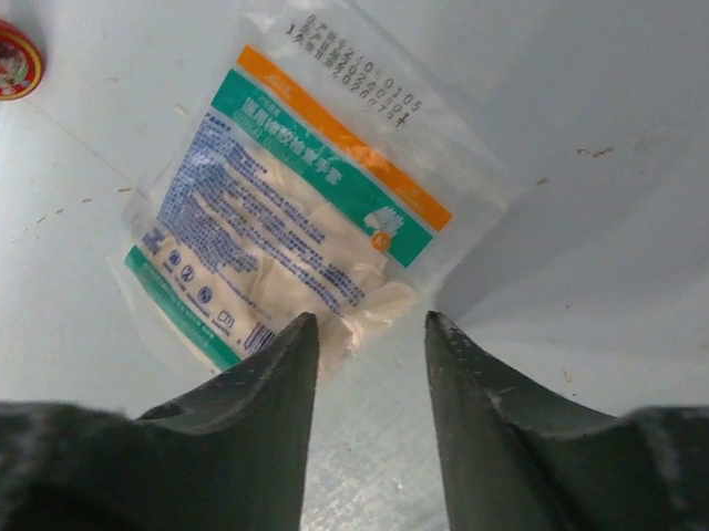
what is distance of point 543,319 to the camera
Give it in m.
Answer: 0.138
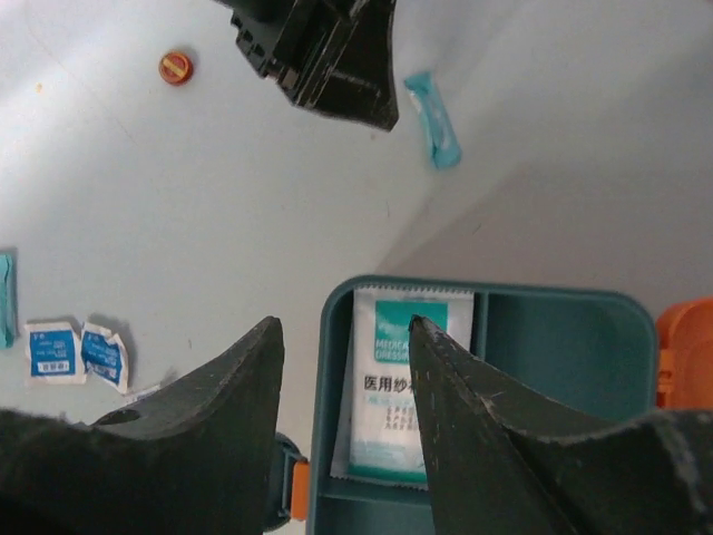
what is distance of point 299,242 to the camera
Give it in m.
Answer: 0.366
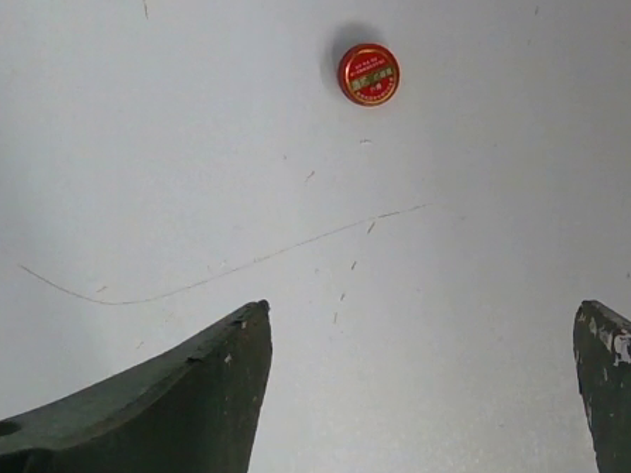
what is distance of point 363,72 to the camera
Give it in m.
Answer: 0.255
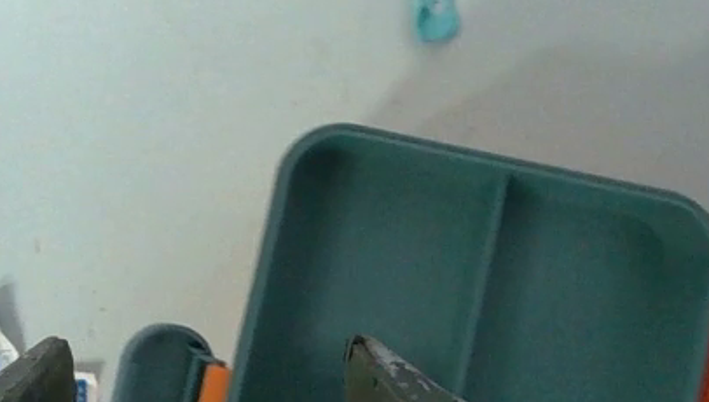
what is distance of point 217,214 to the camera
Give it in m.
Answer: 0.391
